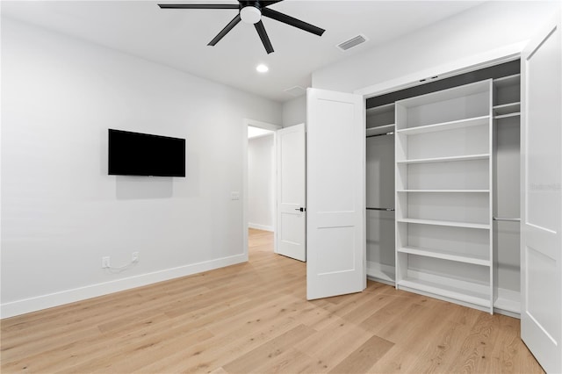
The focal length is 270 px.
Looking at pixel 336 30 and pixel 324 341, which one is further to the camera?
pixel 336 30

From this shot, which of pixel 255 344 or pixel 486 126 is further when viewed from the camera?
pixel 486 126

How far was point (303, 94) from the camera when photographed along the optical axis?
190 inches

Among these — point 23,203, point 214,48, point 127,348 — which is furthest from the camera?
point 214,48

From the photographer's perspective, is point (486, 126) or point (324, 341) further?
point (486, 126)

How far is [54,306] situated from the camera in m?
2.83

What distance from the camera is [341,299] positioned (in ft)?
9.80

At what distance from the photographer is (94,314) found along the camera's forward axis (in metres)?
2.67

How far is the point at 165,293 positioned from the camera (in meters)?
3.19

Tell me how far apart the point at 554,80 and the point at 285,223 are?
384cm

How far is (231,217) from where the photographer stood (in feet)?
14.6

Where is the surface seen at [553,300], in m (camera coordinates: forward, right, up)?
(1.70, 1.74, -0.73)

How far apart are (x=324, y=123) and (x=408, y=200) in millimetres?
1564

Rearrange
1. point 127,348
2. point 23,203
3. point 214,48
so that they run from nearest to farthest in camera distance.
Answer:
point 127,348
point 23,203
point 214,48

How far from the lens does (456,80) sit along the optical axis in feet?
10.2

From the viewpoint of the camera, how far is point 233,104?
4.50 metres

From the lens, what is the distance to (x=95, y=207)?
3.12 m

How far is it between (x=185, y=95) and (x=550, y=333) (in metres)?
4.47

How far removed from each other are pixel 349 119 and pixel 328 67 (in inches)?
39.4

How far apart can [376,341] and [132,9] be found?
3680 mm

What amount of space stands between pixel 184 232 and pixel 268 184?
432cm

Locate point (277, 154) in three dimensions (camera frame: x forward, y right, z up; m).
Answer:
(5.04, -0.06, 0.62)

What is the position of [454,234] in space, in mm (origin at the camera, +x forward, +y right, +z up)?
(3150, 2048, -565)
